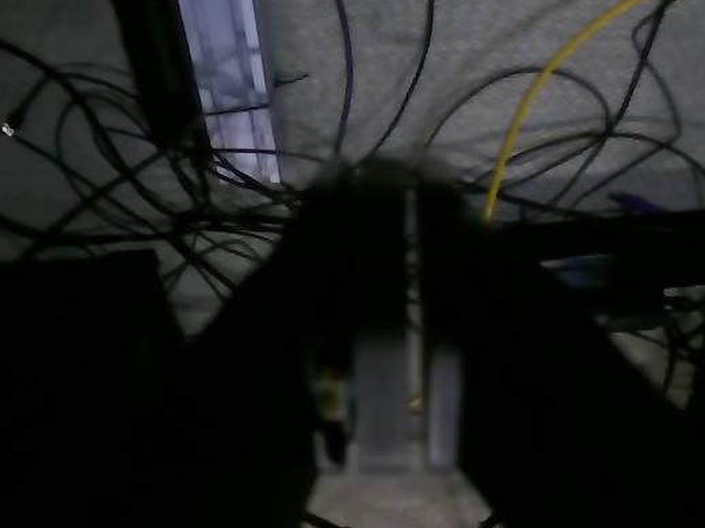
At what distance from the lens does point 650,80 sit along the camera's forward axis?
680 mm

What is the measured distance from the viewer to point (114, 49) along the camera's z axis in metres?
0.669

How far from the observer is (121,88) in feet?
2.295

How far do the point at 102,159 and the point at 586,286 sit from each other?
0.518m

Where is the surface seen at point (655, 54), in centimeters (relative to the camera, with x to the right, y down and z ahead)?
(28.0, -19.3, 66.1)

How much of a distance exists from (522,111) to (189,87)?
30.9 centimetres

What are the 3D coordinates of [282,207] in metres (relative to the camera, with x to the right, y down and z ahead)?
(-0.072, -0.060, 0.796)

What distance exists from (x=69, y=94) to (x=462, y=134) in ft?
1.219

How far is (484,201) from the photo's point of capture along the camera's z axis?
778 mm

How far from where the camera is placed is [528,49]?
660 mm

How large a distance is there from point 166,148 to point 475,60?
0.297 metres

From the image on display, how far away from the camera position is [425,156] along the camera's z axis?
747 mm

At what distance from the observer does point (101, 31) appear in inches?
25.93

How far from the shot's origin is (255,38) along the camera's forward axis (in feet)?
2.051

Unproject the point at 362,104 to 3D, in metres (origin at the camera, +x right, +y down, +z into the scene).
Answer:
(0.011, -0.151, 0.705)

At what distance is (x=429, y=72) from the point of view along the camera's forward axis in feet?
2.231

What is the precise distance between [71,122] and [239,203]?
7.03 inches

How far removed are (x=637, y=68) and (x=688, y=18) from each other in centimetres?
6.0
